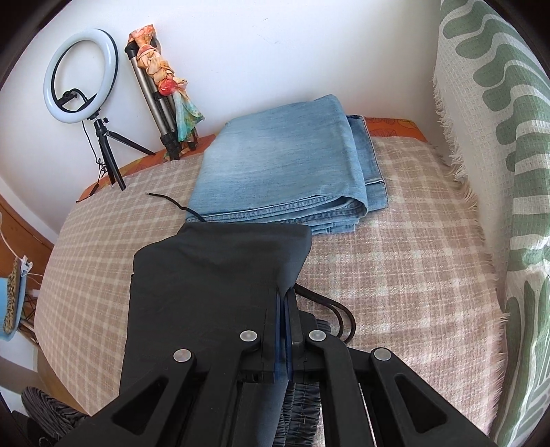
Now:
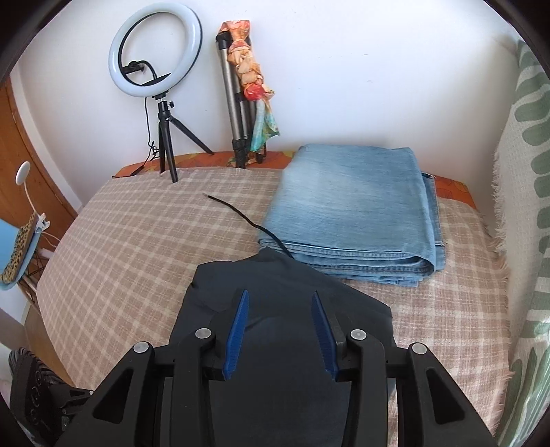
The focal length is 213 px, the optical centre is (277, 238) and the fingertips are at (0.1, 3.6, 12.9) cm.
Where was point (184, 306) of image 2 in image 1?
[131, 297]
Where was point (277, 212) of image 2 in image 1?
[198, 190]
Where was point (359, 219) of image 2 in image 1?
[277, 175]
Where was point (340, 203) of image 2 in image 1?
[258, 165]
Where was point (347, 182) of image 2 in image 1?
[266, 144]
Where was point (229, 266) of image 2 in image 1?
[154, 247]
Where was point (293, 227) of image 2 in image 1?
[212, 200]
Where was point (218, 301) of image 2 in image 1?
[157, 283]
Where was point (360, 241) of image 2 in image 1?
[277, 196]
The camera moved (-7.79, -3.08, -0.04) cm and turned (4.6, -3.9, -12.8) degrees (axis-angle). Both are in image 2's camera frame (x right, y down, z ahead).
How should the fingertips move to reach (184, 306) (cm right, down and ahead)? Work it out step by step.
Same point in image 1: (131, 297)
Lens distortion: too large to triangulate
Depth: about 23.9 cm
Right of the camera: about -11.7 cm
Down from the camera: about 8.5 cm
Offset = (right, down, depth) - fingertips = (-11.7, 8.5, 23.9) - (0.1, 3.6, 12.9) = (-11.8, 4.9, 11.0) cm
Between the fingers? no
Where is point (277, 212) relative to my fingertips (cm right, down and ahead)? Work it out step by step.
Same point in image 1: (198, 190)
Lens distortion: too large to triangulate
Depth: about 29.9 cm
Right of the camera = (x - centre x) * depth / focal length = (277 - 277) * 29.9 / 213 = 0.0 cm
Down from the camera = (y - centre y) * depth / focal length = (212 - 238) * 29.9 / 213 = -3.6 cm
Offset = (right, down, depth) - fingertips = (0.0, -3.6, 29.9) - (0.1, 3.6, 12.9) = (-0.1, -7.2, 17.0) cm
Between the fingers? no
